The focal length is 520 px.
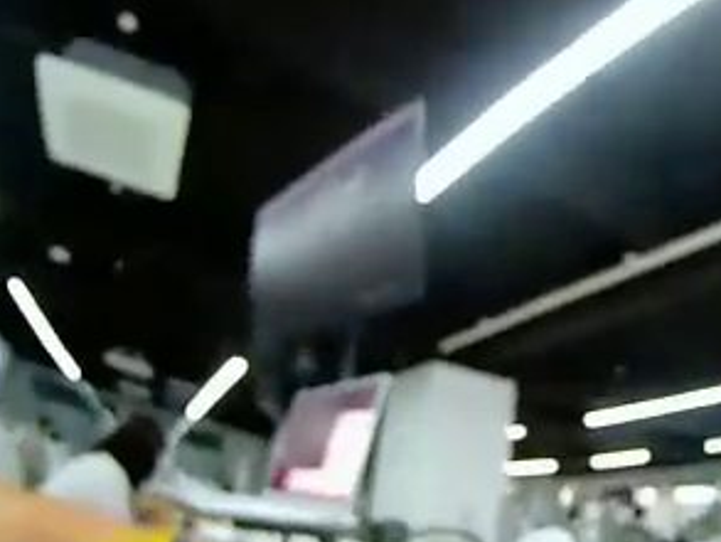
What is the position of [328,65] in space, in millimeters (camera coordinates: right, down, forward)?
(-206, -1035, 2528)

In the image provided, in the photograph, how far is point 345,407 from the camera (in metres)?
0.93

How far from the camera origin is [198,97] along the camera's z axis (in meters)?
2.89

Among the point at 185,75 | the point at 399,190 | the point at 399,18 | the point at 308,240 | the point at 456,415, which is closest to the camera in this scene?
the point at 399,190

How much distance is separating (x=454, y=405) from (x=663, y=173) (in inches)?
110.96

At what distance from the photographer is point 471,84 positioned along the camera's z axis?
241.9 centimetres

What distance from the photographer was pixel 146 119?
2685mm

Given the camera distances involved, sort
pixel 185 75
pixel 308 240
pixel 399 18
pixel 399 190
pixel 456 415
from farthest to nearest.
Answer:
1. pixel 456 415
2. pixel 185 75
3. pixel 399 18
4. pixel 308 240
5. pixel 399 190

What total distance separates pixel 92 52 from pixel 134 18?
307 mm

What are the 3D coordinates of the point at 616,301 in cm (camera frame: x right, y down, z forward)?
(194.3, 22.2, 365.3)

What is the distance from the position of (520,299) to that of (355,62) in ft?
7.80

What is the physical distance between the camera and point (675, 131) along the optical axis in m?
2.29

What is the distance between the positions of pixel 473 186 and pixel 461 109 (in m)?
0.65

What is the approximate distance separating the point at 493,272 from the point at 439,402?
1.41 m

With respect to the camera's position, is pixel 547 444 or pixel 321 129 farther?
pixel 547 444

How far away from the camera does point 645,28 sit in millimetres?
1509

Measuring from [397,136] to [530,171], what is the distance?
7.154ft

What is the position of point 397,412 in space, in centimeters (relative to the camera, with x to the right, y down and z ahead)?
(31.9, 131.8, 477.7)

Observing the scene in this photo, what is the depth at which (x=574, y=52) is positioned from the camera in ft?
5.60

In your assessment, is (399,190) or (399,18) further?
(399,18)

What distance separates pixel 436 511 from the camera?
3983mm

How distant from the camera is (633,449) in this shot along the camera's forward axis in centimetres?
484.8

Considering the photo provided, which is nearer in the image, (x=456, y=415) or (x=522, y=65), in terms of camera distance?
(x=522, y=65)
